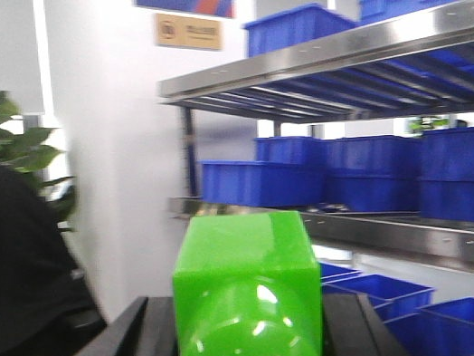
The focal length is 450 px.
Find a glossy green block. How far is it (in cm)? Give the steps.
Position in the image: (246, 273)
Opposite edges: (175, 325), (323, 322)
Apparent size = √((323 − 175)² + (325 − 322)²) = 148 px
Actual size ≈ 3.0 cm
Distance = focal length × actual size ÷ apparent size = 450 × 3.0 ÷ 148 = 9.1 cm
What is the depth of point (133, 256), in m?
2.169
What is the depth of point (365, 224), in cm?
129.1
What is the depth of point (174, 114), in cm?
221.5
